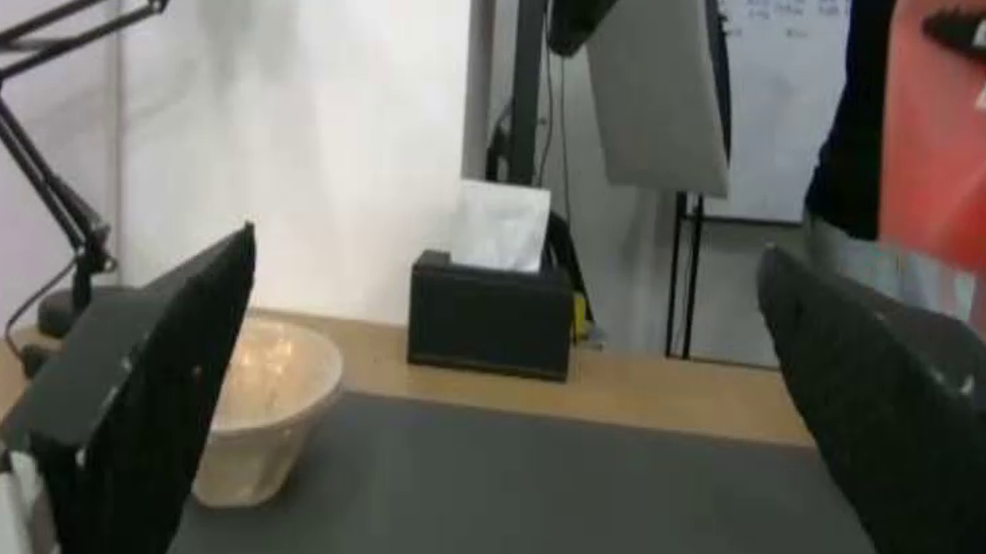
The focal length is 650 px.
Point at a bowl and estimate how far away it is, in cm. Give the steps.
Location: (281, 382)
Edges: (242, 506), (301, 327)
Apparent span = √((301 - 242)² + (506 - 327)²) = 188 px
Real span ≈ 16.3 cm
Distance from the camera = focal length × real span / apparent span = 650 × 16.3 / 188 = 56.4 cm
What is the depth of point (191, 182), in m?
1.002
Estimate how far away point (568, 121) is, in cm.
304.6
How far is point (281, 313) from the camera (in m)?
0.984
